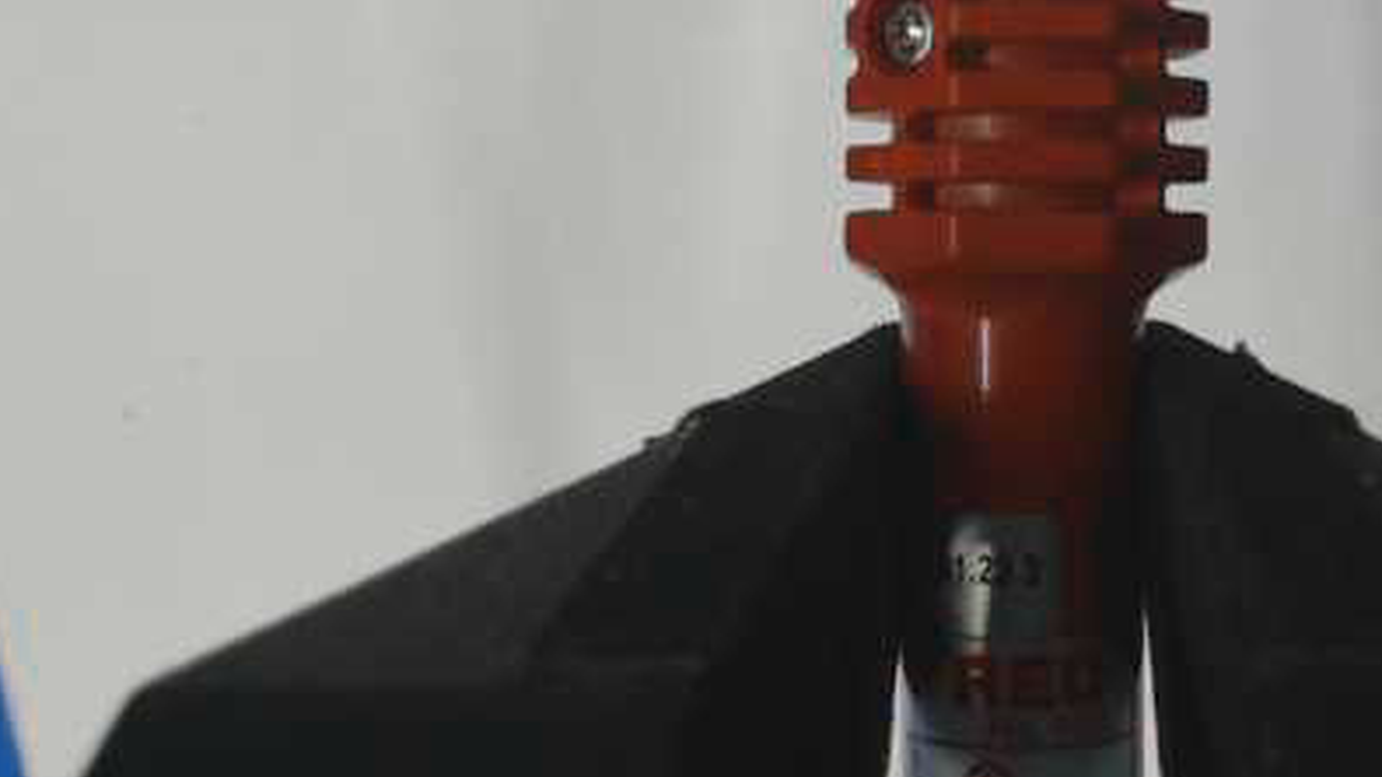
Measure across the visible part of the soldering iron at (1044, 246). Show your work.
True span: about 2.3 cm
Opposite edges: (848, 246), (1201, 246)
Span in the image = 1201 - 848 = 353 px
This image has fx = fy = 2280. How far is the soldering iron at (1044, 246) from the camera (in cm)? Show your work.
Depth = focal length * true span / span in the image = 2280 * 2.3 / 353 = 14.9 cm
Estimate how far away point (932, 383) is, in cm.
14.9
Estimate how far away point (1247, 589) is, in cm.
9.7
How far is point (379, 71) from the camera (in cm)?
22.7
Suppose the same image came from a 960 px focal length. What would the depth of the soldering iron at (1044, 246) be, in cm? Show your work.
Depth = focal length * true span / span in the image = 960 * 2.3 / 353 = 6.3 cm
